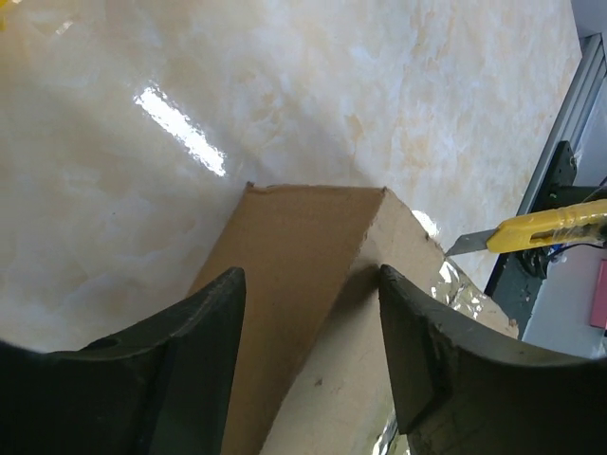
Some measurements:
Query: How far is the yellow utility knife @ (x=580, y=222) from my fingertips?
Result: 0.116 m
